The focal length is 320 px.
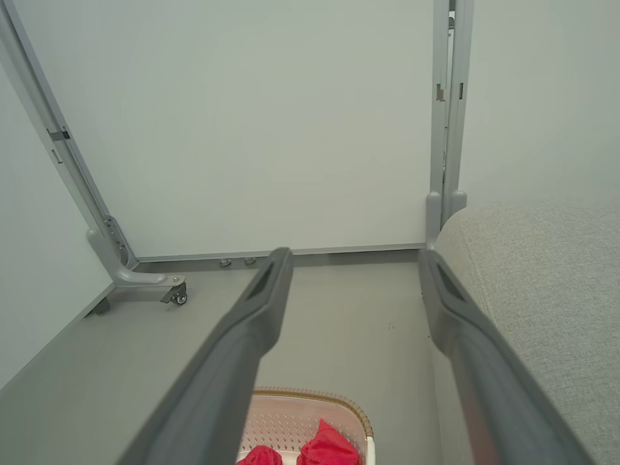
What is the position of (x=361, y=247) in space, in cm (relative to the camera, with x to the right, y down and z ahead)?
(15.5, 4.5, 93.4)

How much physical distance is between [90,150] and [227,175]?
1.270 ft

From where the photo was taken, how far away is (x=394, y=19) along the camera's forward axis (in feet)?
2.123

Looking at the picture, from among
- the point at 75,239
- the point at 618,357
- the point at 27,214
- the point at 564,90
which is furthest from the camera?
the point at 75,239

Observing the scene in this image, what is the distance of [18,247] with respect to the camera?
2.374ft

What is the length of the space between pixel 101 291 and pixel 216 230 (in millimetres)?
346

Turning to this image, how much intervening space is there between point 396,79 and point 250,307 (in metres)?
0.752

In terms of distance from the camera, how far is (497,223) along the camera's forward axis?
43.2 centimetres

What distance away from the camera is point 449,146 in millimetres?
750

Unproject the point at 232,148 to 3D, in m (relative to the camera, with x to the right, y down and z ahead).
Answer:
(-0.200, -0.219, 0.852)

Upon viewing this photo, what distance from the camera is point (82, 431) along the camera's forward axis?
66.5 centimetres

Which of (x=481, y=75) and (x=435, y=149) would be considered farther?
(x=435, y=149)

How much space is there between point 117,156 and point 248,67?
45.6cm

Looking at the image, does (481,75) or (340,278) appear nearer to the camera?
(481,75)

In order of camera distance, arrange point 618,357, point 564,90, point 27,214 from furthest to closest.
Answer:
point 27,214, point 564,90, point 618,357

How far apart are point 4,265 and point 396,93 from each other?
92.6cm

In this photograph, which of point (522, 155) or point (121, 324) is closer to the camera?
point (522, 155)

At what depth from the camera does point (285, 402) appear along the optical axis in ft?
1.600

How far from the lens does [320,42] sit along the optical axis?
2.282 ft

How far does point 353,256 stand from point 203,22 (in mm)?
733

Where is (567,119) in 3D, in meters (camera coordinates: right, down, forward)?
(0.600, -0.264, 0.665)

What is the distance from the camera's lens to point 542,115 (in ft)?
2.206

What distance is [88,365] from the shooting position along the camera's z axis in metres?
0.823
